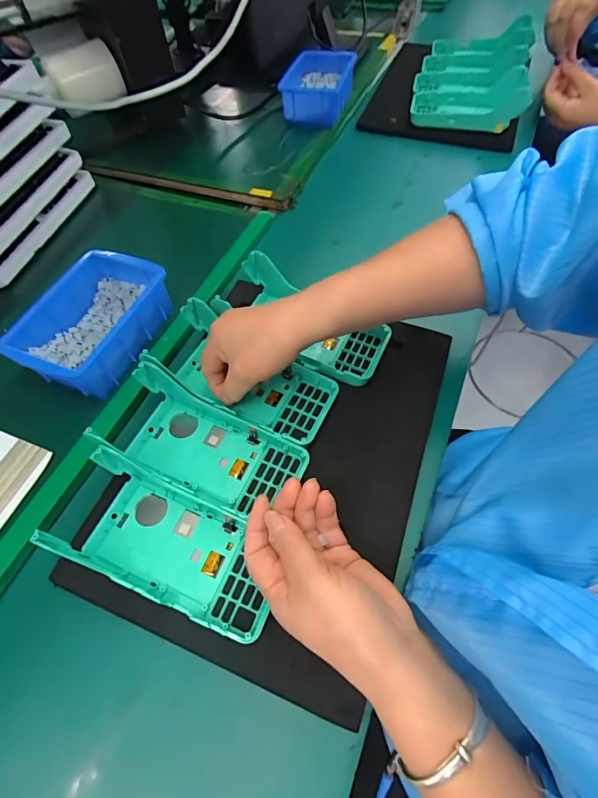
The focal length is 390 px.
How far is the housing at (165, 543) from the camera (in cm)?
29.8
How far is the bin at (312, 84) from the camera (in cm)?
66.2
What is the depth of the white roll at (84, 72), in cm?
58.3
